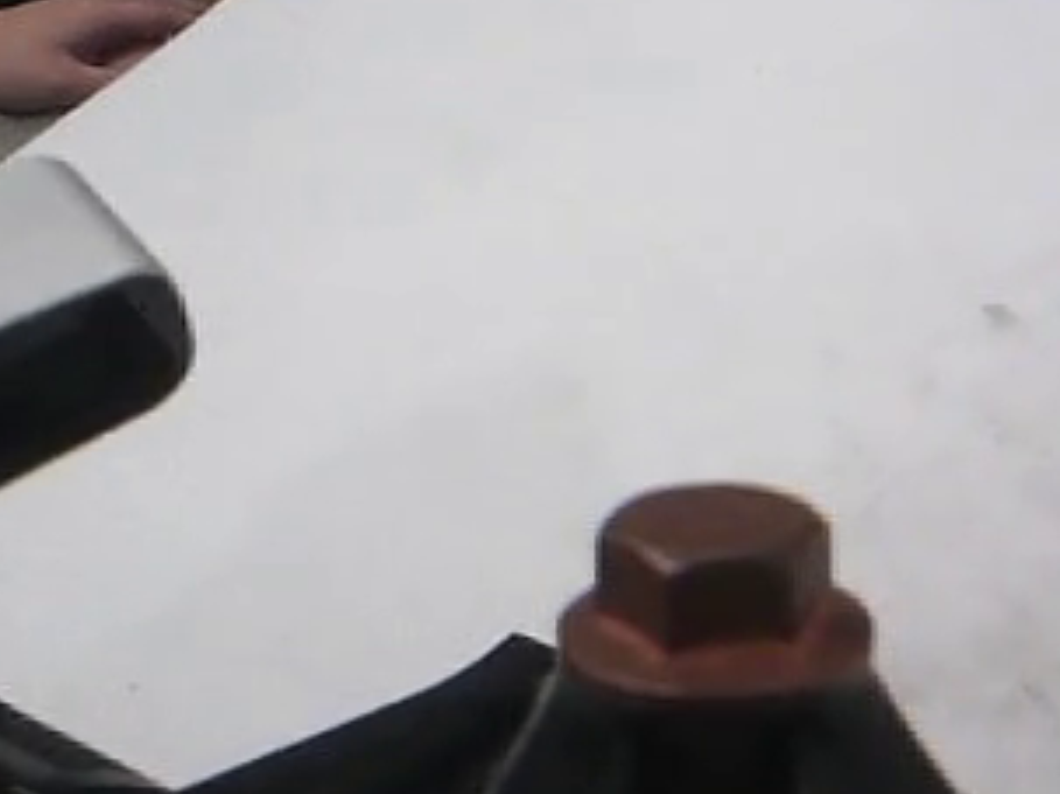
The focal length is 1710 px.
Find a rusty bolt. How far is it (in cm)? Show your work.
Location: (711, 603)
Edges: (589, 592), (844, 592)
Apparent size = 844 - 589 = 255 px
Actual size: about 1.7 cm
Depth = focal length * actual size / apparent size = 1710 * 1.7 / 255 = 11.4 cm
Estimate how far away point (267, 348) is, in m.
0.534
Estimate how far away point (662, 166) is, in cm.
53.1
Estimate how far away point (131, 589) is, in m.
0.478
